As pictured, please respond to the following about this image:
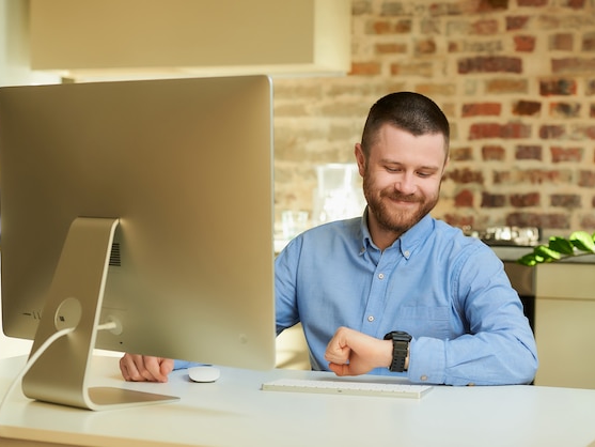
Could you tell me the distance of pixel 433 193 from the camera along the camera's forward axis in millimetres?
2075

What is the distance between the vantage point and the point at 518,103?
4165 millimetres

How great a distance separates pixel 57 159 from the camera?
1673 mm

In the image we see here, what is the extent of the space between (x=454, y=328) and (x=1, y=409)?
990 mm

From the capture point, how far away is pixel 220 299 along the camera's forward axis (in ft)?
5.02

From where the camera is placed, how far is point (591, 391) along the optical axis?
5.84 feet

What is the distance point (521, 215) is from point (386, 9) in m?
1.06

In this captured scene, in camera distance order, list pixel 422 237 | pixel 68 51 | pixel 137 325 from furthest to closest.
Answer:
pixel 68 51 → pixel 422 237 → pixel 137 325

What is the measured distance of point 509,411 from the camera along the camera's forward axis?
5.24 feet

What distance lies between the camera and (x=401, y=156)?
6.77 feet

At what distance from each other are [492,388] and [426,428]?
38 cm

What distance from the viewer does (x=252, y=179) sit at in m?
1.48

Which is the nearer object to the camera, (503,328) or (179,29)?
(503,328)

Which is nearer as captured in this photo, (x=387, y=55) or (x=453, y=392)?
(x=453, y=392)

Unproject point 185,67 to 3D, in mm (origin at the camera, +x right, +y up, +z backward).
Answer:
(-440, 610, -3900)

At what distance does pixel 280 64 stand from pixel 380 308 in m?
1.82

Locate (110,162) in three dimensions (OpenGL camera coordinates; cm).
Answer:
(-30, 10, -161)

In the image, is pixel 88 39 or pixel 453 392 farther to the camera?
pixel 88 39

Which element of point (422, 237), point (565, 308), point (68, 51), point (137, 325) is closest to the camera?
point (137, 325)

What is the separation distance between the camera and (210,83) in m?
1.50

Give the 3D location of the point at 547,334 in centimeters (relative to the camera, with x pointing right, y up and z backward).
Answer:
(86, -38, -342)

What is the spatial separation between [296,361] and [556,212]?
1301 mm

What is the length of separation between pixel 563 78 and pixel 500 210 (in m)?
0.60
